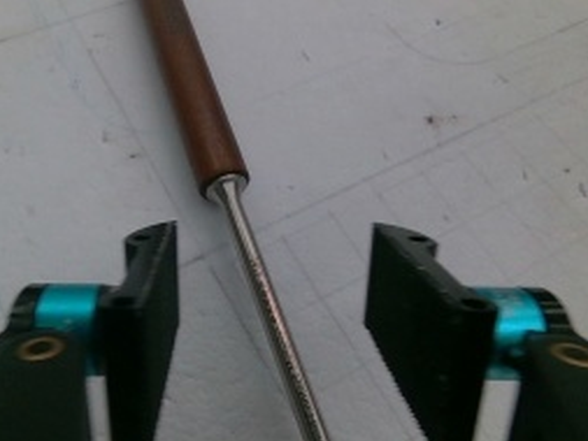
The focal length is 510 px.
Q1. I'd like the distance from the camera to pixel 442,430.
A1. Approximately 8.2 cm.

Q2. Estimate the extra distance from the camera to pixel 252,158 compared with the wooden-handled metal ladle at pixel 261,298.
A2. Approximately 3.4 cm.

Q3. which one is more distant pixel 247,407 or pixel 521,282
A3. Pixel 521,282.

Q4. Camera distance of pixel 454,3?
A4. Approximately 24.5 cm.

